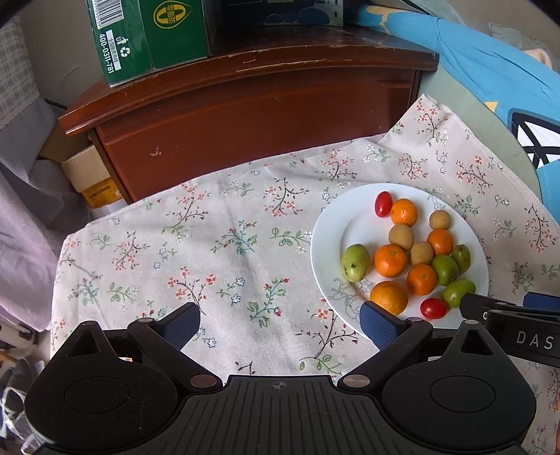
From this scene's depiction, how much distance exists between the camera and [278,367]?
0.207m

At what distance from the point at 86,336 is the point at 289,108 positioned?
1.031 feet

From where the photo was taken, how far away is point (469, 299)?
5.62 inches

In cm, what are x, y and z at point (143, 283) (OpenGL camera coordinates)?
(-15.3, -4.7, -26.1)

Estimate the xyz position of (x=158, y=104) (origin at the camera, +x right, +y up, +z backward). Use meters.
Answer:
(-0.135, 0.151, -0.237)

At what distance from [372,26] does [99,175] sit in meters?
0.585

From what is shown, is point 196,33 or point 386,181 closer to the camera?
point 196,33

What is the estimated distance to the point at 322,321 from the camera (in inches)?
9.08

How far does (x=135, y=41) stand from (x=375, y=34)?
0.357 metres

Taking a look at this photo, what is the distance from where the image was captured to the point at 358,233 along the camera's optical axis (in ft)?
0.914

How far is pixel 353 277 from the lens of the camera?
0.230 m

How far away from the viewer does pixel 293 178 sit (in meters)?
0.325

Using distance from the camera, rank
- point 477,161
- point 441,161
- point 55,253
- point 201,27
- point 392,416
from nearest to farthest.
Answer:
point 392,416 < point 201,27 < point 477,161 < point 441,161 < point 55,253

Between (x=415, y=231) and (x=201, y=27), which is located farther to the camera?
(x=415, y=231)

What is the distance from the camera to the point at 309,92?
28.5cm

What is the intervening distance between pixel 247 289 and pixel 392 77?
339 mm

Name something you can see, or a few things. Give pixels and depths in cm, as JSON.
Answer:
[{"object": "white plate", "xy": [329, 245], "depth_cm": 26.5}, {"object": "brown wooden cabinet", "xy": [252, 108], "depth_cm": 28.3}, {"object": "green carton", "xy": [147, 38], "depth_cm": 16.9}]

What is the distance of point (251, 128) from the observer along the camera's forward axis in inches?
12.06
